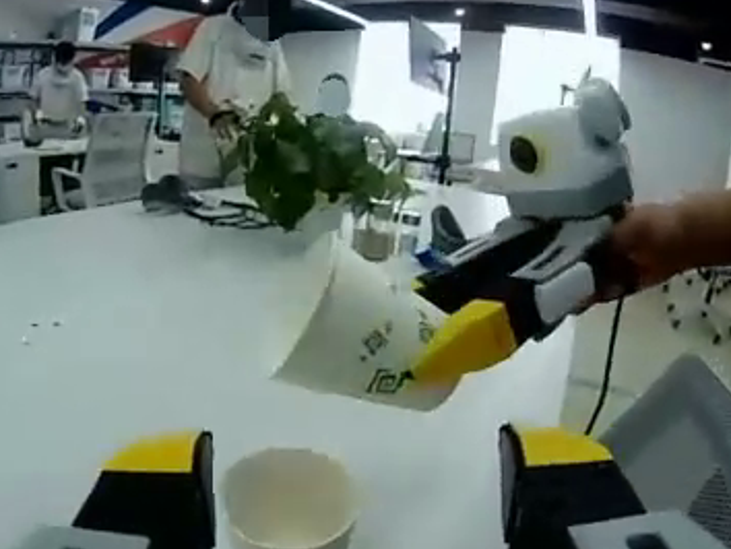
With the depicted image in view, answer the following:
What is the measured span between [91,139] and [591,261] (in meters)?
2.469

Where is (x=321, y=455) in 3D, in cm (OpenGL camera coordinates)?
(-2.5, -10.5, -23.8)

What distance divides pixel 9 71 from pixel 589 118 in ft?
18.306

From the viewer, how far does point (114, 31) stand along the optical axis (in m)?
4.526

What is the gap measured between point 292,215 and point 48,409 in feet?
2.077

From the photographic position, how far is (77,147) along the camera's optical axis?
8.190ft

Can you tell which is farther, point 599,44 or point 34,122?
point 599,44

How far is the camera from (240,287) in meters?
0.711

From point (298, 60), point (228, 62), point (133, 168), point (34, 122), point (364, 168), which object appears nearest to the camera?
point (364, 168)

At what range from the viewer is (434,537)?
296 millimetres

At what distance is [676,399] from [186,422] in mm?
435

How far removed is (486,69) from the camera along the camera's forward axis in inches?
212.99

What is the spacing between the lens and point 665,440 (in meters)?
0.264

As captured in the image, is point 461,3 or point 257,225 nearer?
point 257,225

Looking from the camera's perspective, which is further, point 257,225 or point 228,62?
point 228,62

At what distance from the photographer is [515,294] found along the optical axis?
19.5cm

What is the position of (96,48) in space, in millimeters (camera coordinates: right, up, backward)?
(-3404, 2754, -4166)

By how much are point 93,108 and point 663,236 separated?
558.8 centimetres

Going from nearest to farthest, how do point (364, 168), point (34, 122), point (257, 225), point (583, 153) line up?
1. point (583, 153)
2. point (364, 168)
3. point (257, 225)
4. point (34, 122)

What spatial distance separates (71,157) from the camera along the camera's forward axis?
2.408 meters

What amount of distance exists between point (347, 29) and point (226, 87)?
5158 millimetres

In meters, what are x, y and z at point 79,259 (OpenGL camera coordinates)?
(-0.553, 0.017, -0.716)

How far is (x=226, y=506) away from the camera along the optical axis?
0.654 feet
